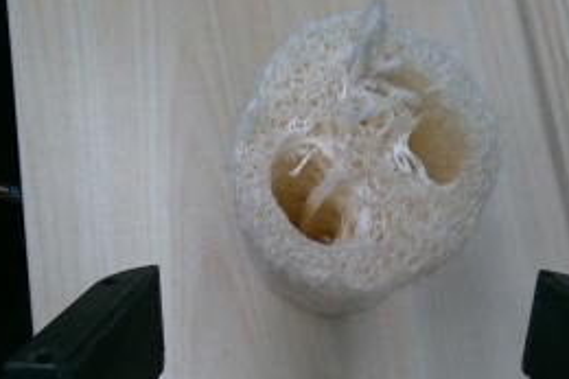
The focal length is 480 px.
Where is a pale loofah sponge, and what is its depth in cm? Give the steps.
Position in the image: (364, 163)
Edges: (242, 222), (476, 84)
Size in the image = √((476 - 242)² + (222 - 84)²) = 272 px
Actual size ≈ 5.9 cm
Distance = focal length · actual size / size in the image = 480 · 5.9 / 272 = 10.4 cm
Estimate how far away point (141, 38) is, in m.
0.19
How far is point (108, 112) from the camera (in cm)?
18.8
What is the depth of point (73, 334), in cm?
7.1
